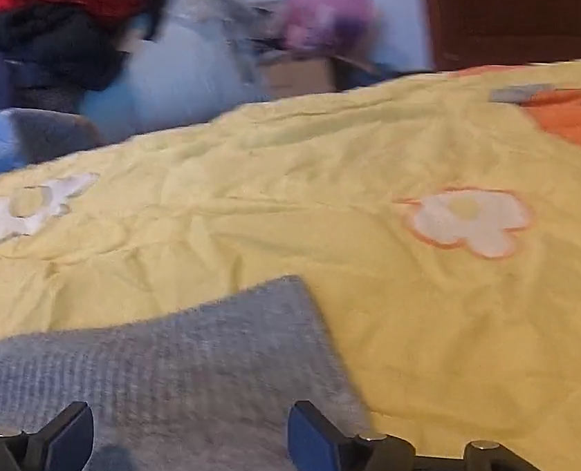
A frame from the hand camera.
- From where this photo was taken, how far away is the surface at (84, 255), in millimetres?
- about 261 millimetres
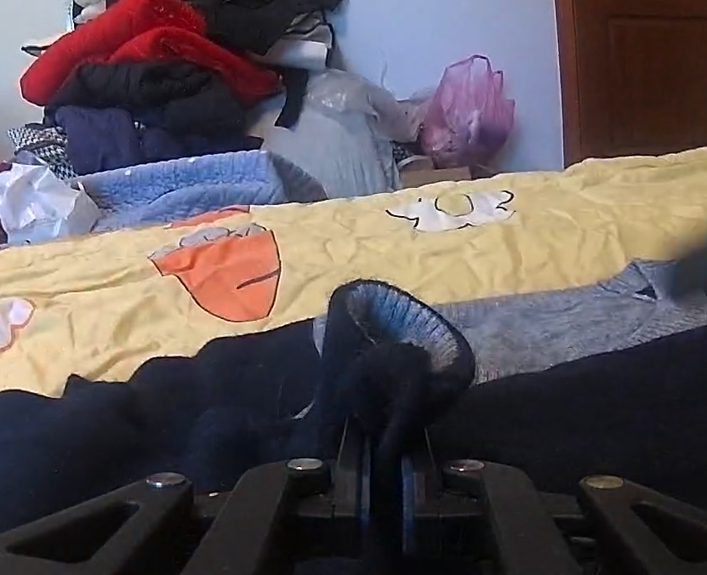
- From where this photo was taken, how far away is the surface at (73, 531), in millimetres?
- about 78 millimetres
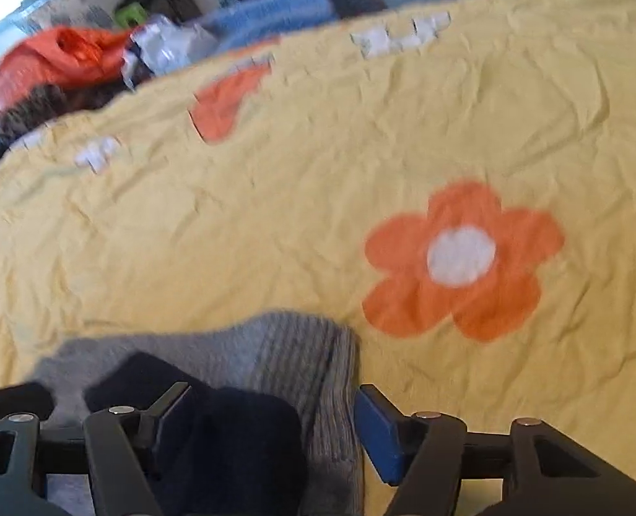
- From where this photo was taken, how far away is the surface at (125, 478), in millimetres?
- about 62 millimetres
